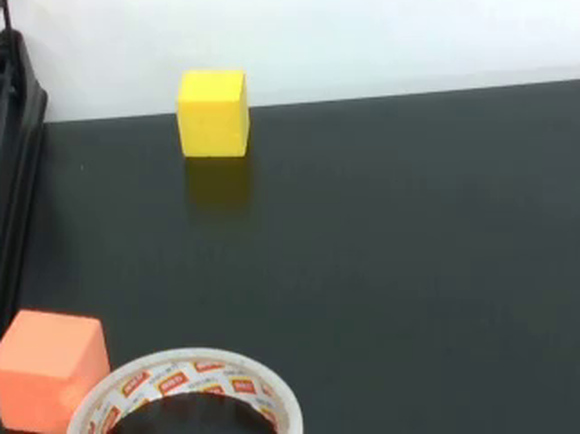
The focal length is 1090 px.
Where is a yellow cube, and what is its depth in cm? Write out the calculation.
Location: (213, 94)
Opposite edges: (213, 71), (213, 155)
Apparent size = 155 - 71 = 84 px
Physical size: about 4.8 cm
Distance from the camera = focal length * physical size / apparent size = 1090 * 4.8 / 84 = 62.3 cm
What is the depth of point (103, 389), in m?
0.452
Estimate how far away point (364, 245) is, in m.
0.548
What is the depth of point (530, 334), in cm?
49.7
